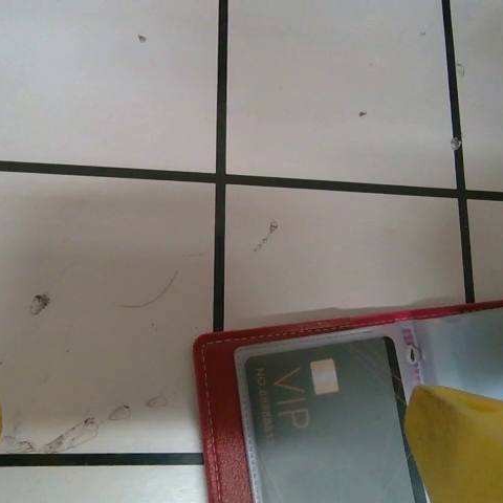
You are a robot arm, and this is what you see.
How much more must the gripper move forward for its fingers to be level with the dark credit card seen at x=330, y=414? 3.2 cm
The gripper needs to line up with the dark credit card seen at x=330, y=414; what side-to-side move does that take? right: 4.3 cm
